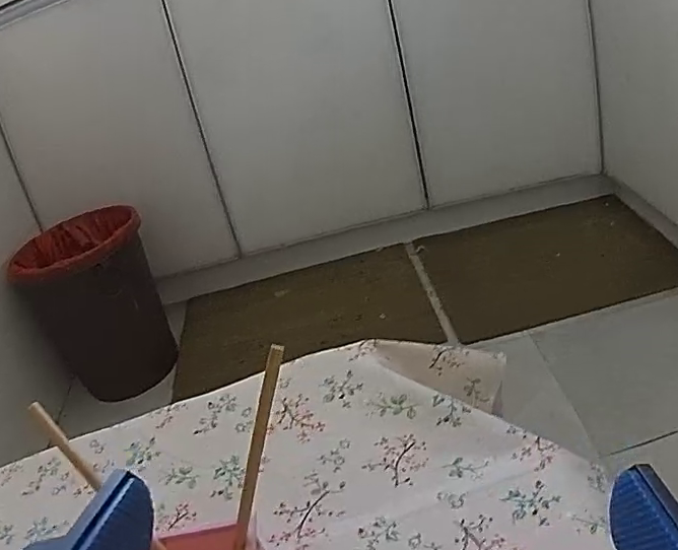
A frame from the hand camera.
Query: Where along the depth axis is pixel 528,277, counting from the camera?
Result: roughly 114.9 centimeters
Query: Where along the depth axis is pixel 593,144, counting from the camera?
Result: roughly 126.4 centimeters
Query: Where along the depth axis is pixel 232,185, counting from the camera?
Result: roughly 123.7 centimeters
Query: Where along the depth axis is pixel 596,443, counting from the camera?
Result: roughly 77.3 centimeters
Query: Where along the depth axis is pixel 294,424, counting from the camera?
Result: roughly 55.1 centimeters
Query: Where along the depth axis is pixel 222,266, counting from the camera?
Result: roughly 133.1 centimeters
